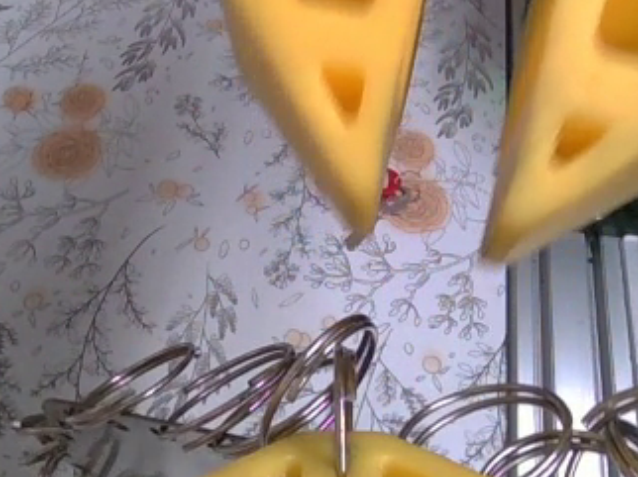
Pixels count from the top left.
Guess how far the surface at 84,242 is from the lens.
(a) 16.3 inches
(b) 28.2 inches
a
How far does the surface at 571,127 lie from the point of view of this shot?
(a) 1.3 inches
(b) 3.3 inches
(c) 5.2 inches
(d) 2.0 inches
b
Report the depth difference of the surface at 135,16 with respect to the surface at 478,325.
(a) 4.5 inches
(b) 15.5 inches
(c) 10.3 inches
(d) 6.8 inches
a
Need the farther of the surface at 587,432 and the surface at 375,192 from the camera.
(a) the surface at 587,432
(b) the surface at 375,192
a
